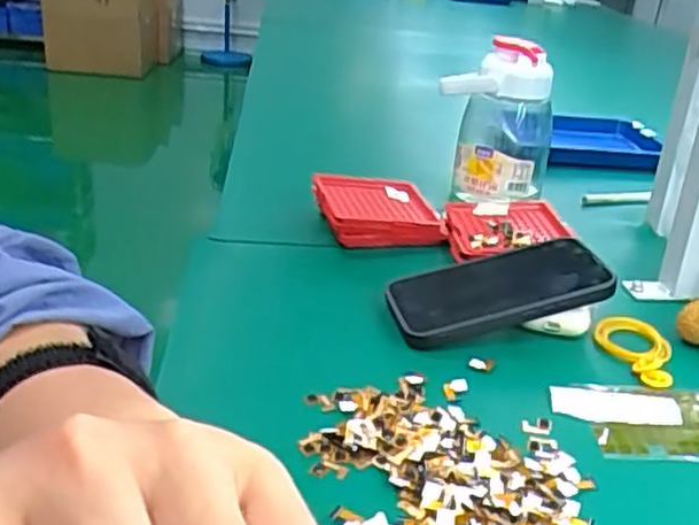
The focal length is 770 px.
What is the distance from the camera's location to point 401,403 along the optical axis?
1.519ft

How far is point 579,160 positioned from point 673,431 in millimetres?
521

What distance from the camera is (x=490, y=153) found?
73.0 cm

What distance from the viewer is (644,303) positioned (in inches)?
24.59

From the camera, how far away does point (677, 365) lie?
572mm

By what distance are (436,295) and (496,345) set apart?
58mm

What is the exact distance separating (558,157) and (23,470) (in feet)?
2.816

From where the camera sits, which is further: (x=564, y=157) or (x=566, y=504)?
(x=564, y=157)

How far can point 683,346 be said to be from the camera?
571 mm

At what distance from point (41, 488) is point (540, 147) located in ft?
2.624

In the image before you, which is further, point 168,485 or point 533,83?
point 533,83

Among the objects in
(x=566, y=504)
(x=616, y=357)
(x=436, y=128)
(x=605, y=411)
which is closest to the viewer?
(x=566, y=504)

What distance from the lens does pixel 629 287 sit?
2.080 ft

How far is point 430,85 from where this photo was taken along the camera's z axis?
1241 millimetres

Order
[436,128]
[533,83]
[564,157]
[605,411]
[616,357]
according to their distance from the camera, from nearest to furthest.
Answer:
[605,411] < [616,357] < [533,83] < [564,157] < [436,128]

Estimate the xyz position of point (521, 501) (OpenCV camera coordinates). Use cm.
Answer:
(8.9, 12.3, 39.0)

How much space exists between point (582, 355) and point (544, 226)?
0.171 metres

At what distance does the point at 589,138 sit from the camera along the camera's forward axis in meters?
1.000

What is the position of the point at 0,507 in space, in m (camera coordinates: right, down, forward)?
(-0.061, 0.043, 0.138)

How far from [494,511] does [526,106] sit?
19.33 inches

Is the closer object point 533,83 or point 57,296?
point 57,296

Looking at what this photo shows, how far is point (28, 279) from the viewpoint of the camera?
302 mm

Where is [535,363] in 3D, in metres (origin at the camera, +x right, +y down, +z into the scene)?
(0.129, 0.070, 0.527)
